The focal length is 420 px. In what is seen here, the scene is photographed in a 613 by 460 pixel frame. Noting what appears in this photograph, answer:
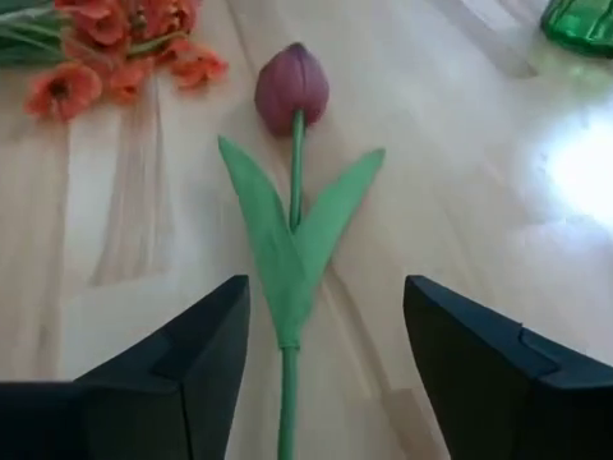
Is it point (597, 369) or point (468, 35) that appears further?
point (468, 35)

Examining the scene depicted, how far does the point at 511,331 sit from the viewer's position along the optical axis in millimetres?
75

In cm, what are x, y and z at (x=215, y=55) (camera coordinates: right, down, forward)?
(-5.3, -10.0, 23.6)

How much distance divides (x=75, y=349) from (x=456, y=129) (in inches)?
7.68

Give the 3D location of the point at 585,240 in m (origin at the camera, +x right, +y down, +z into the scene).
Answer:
(0.117, 0.004, 0.175)

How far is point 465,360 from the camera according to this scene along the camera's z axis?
0.078 meters

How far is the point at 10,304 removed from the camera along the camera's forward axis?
146 millimetres

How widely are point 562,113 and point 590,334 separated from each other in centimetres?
13.1

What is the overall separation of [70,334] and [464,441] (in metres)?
0.127

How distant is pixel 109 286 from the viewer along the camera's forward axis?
0.152 metres

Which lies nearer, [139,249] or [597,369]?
[597,369]

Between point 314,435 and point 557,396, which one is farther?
point 314,435

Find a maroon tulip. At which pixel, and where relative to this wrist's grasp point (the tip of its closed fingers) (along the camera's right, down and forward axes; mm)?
(293,88), offset (-15, -82, 81)

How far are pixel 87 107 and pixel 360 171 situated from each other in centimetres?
14.5

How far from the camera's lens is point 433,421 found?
0.130 meters

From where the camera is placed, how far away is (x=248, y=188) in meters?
0.175

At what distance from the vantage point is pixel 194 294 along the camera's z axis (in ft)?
0.499

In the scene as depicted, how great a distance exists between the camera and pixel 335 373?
137mm
